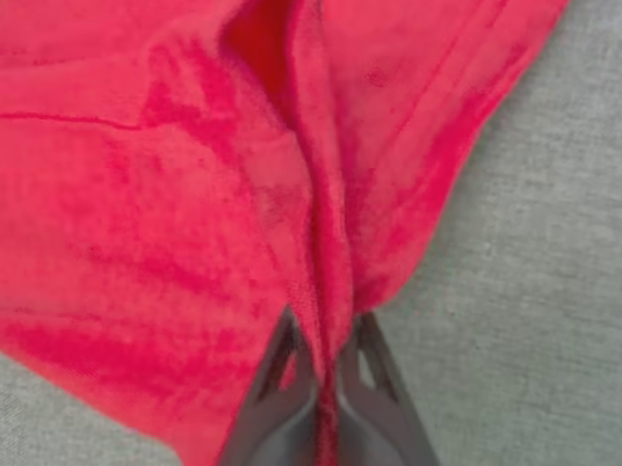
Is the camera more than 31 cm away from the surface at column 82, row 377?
No

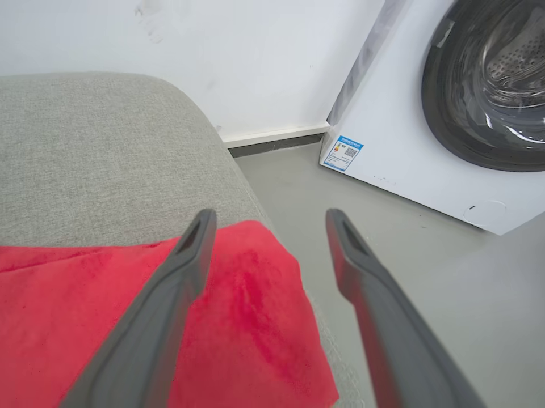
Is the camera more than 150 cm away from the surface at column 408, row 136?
No

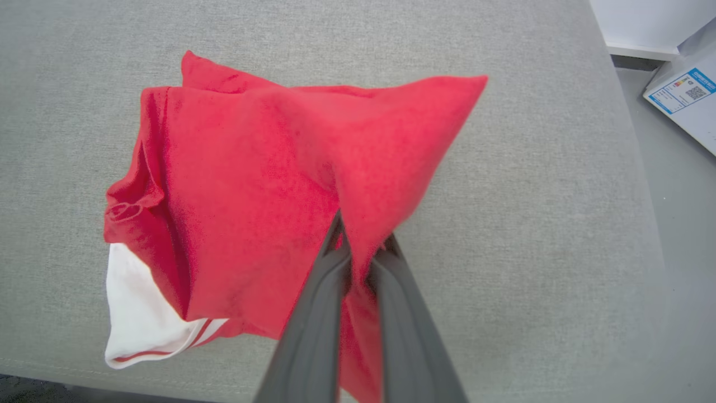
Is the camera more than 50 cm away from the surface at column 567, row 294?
No

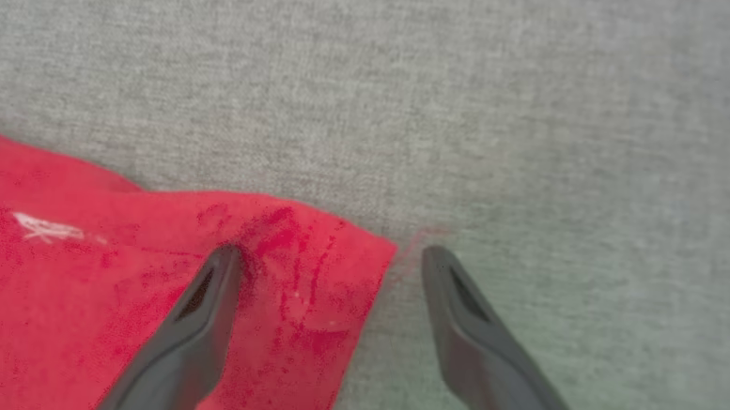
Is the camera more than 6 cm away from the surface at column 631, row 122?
Yes

